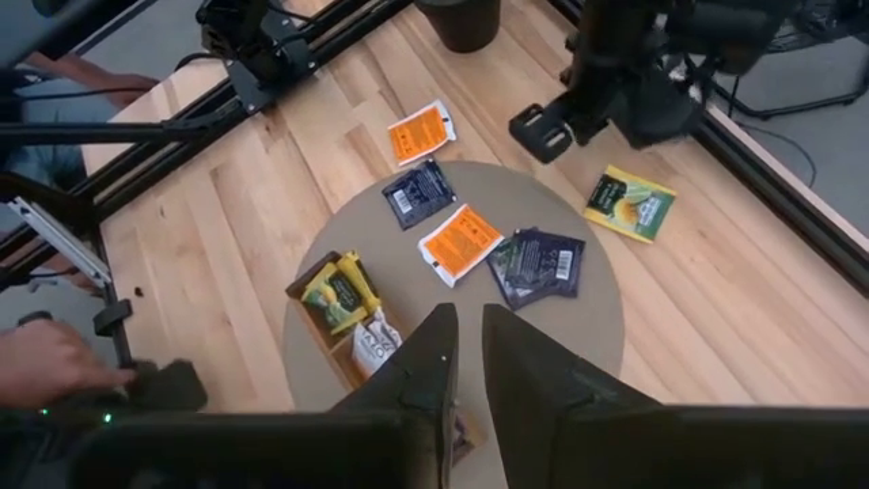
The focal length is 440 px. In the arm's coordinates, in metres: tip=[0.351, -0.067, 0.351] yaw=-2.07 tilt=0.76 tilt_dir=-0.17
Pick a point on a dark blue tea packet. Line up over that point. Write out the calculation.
Dark blue tea packet: at (417, 194)
Going straight down, the gripper lands at: (547, 387)
Offset right in the image: about -0.133 m
Offset up in the image: about 0.223 m
Image right, in the arm's axes = (cos(yaw), sin(yaw)) = (cos(-2.07), sin(-2.07)) = (-0.479, -0.878)
Image up, in the arm's axes = (-sin(yaw), cos(yaw)) = (0.878, -0.479)
Move = offset right * image right + offset up * image up = -0.133 * (-0.479, -0.878) + 0.223 * (0.878, -0.479) = (0.260, 0.010) m
Target = tip + move = (0.351, -0.067) + (0.260, 0.010) = (0.611, -0.057) m
Length of the move = sqrt(0.260^2 + 0.010^2) = 0.260 m
Lined up already (within 0.02 m)? 0.260 >= 0.02, so no
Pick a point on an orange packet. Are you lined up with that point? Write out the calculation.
Orange packet: at (466, 238)
Going straight down, the gripper lands at: (547, 387)
Offset right in the image: about -0.075 m
Offset up in the image: about 0.162 m
Image right, in the arm's axes = (cos(yaw), sin(yaw)) = (cos(-2.07), sin(-2.07)) = (-0.479, -0.878)
Image up, in the arm's axes = (-sin(yaw), cos(yaw)) = (0.878, -0.479)
Move = offset right * image right + offset up * image up = -0.075 * (-0.479, -0.878) + 0.162 * (0.878, -0.479) = (0.178, -0.012) m
Target = tip + move = (0.351, -0.067) + (0.178, -0.012) = (0.529, -0.079) m
Length of the move = sqrt(0.178^2 + (-0.012)^2) = 0.178 m
Lined up (within 0.02 m)? 0.178 >= 0.02, so no
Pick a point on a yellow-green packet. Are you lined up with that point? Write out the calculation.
Yellow-green packet: at (629, 203)
Going straight down, the gripper lands at: (547, 387)
Offset right in the image: about 0.101 m
Offset up in the image: about 0.185 m
Image right, in the arm's axes = (cos(yaw), sin(yaw)) = (cos(-2.07), sin(-2.07)) = (-0.479, -0.878)
Image up, in the arm's axes = (-sin(yaw), cos(yaw)) = (0.878, -0.479)
Move = offset right * image right + offset up * image up = 0.101 * (-0.479, -0.878) + 0.185 * (0.878, -0.479) = (0.114, -0.177) m
Target = tip + move = (0.351, -0.067) + (0.114, -0.177) = (0.465, -0.244) m
Length of the move = sqrt(0.114^2 + (-0.177)^2) = 0.211 m
Lined up (within 0.02 m)? 0.211 >= 0.02, so no
